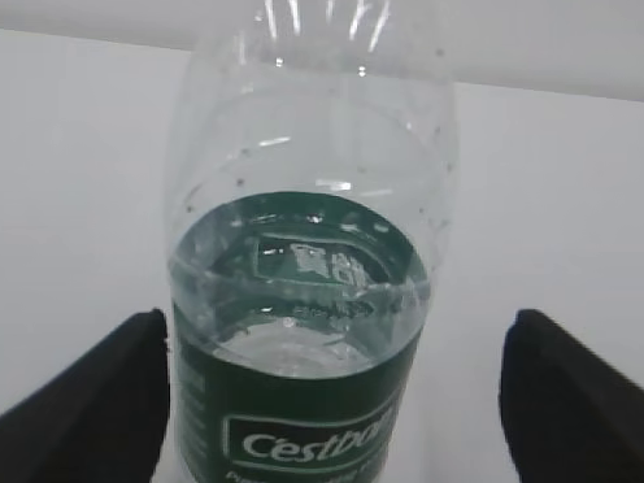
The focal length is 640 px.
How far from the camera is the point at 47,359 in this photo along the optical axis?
219 mm

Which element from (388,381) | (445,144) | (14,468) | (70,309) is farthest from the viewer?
(445,144)

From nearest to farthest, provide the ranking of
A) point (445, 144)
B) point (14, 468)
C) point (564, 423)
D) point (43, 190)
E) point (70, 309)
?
point (14, 468) → point (564, 423) → point (70, 309) → point (43, 190) → point (445, 144)

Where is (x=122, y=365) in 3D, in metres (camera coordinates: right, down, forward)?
(-0.030, 0.018, 0.098)

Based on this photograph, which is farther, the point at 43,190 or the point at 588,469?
the point at 43,190

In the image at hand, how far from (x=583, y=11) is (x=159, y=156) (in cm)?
27.7

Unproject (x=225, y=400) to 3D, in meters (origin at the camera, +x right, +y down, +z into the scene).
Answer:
(-0.020, 0.032, 0.134)

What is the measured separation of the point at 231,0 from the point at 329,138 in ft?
0.432

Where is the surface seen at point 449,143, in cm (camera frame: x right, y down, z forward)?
(7.0, -5.4, 34.6)

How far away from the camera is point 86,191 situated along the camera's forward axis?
0.288 meters

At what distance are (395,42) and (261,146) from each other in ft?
0.472

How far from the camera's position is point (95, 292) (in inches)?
9.54

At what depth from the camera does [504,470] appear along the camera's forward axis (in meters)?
0.200

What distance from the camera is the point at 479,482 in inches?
7.74

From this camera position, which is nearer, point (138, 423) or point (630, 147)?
point (138, 423)

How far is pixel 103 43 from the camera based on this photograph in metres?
0.403

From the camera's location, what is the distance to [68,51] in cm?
38.9

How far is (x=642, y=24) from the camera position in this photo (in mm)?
395

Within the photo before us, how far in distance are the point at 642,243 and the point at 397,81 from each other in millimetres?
179

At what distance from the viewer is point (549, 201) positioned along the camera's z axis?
310 mm

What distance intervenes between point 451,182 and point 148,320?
0.227 metres

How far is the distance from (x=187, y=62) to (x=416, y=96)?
0.143m

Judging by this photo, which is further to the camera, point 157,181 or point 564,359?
point 157,181
